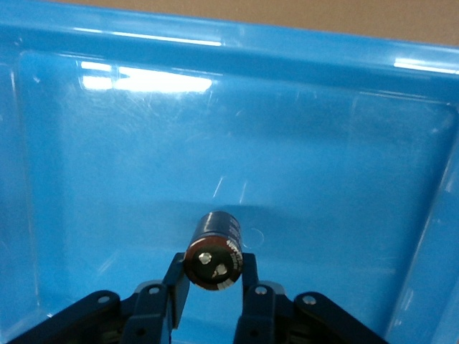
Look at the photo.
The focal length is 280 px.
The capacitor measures 2.9 cm across.
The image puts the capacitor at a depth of 14.7 cm.
